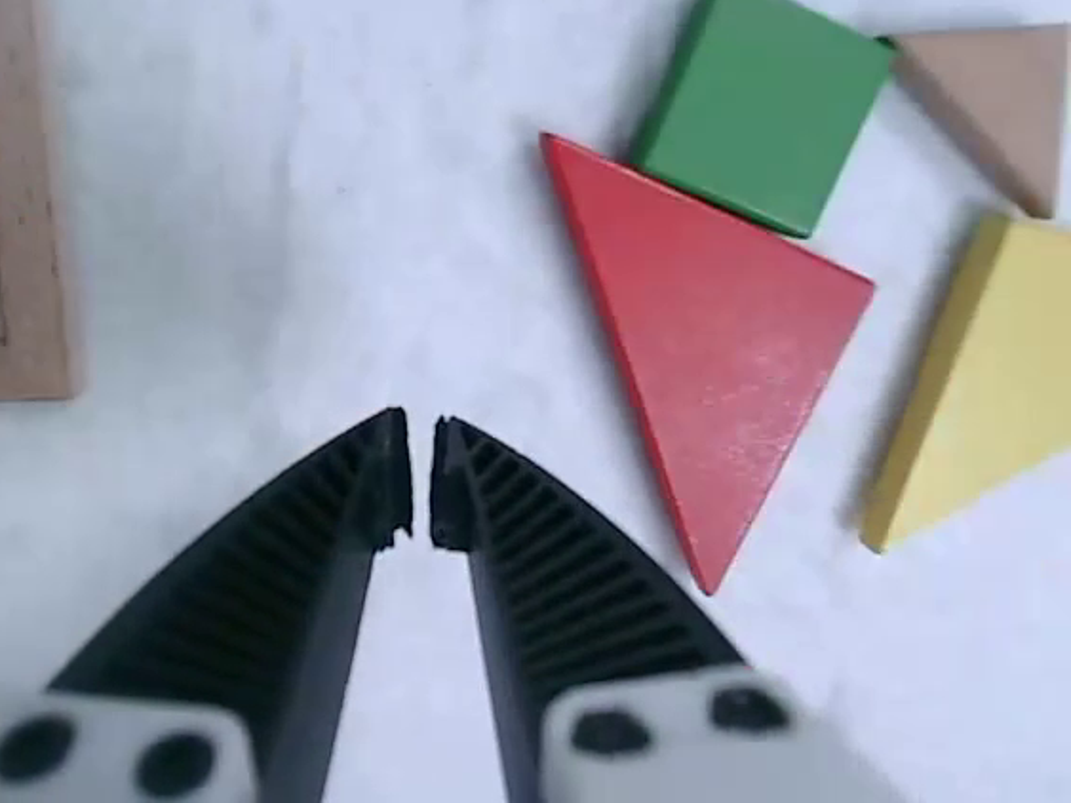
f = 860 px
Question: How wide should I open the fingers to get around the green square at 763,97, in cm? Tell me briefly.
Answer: The green square at 763,97 is roughly 3.6 centimeters across.

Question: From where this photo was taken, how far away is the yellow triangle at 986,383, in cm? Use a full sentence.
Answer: From the viewpoint of this photo, the yellow triangle at 986,383 is 16.6 centimeters away.

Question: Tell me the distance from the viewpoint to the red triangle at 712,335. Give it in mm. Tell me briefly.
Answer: The red triangle at 712,335 sits 158 millimeters from the camera.

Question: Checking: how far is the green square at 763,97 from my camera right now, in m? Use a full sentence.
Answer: Measured from the camera, the green square at 763,97 is 0.151 meters away.

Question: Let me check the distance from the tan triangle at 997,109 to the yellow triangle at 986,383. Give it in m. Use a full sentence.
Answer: Taking depth into account, the tan triangle at 997,109 and the yellow triangle at 986,383 are 0.051 meters apart.

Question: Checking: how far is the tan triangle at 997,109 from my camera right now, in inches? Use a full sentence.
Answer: The camera sees the tan triangle at 997,109 at a depth of 6.1 inches.

